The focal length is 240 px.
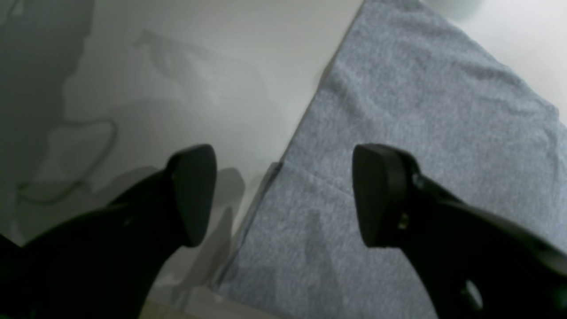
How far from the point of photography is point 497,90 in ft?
0.92

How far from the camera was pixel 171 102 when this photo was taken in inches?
8.19

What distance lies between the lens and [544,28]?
305 mm

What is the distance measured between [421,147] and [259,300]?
21.4 cm

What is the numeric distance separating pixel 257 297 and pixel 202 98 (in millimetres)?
180

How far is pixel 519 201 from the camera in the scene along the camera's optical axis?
270mm

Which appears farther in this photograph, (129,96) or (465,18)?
(465,18)

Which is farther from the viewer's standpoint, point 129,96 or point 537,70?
point 537,70

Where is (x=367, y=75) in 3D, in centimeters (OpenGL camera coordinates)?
(8.1, 8.9, -24.5)

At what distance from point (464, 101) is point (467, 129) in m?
0.03

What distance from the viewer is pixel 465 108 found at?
0.27 metres

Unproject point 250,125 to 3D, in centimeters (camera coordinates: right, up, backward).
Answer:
(-3.4, 3.3, -21.7)

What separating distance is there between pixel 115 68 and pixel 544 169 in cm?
48.1

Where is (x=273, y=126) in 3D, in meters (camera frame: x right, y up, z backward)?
(-0.014, 0.032, -0.221)

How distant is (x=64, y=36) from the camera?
198mm

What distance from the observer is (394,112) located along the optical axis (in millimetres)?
246

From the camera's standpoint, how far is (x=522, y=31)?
0.976 ft

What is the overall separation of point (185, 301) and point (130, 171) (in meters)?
0.12

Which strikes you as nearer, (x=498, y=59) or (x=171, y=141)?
(x=171, y=141)

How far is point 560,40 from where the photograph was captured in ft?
1.01

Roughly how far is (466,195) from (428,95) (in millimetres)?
115
